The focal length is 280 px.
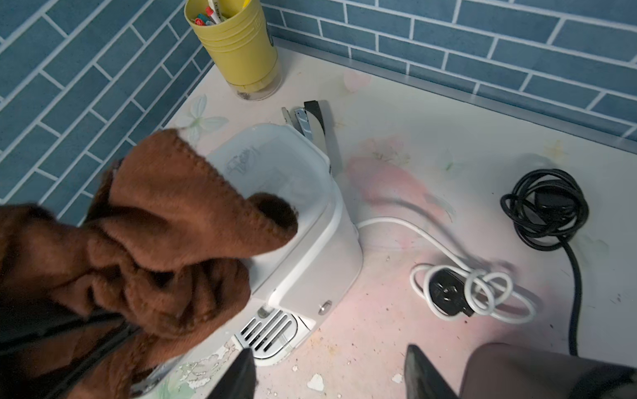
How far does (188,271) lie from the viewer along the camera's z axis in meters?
0.136

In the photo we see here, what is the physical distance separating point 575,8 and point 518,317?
1.139ft

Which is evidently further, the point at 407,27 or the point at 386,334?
the point at 407,27

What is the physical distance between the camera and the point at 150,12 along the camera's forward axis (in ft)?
1.727

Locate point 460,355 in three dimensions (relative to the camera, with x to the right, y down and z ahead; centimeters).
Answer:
(17.3, 17.6, 33.6)

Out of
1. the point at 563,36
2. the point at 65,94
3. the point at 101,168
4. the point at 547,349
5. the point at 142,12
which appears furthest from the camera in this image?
the point at 101,168

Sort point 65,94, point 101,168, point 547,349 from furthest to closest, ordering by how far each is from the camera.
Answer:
point 101,168 > point 65,94 > point 547,349

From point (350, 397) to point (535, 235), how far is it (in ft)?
0.986

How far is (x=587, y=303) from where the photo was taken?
0.333 metres

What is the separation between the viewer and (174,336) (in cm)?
13.4

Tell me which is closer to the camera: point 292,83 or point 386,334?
point 386,334

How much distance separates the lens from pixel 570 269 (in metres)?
0.350

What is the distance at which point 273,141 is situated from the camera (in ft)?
0.689

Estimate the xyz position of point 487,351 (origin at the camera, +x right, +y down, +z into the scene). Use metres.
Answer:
(0.187, 0.156, 0.306)

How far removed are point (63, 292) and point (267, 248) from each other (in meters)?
0.079

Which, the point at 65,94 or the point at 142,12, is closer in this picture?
the point at 65,94

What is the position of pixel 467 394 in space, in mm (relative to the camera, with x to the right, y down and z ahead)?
(164, 199, 304)

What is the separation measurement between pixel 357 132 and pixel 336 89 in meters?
0.104

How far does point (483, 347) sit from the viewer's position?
32.4cm

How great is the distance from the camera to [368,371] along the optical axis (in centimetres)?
34.8

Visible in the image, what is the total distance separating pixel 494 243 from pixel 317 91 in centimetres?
38.2

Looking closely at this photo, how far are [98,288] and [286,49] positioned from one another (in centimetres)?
59.6

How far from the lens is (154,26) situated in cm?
54.2
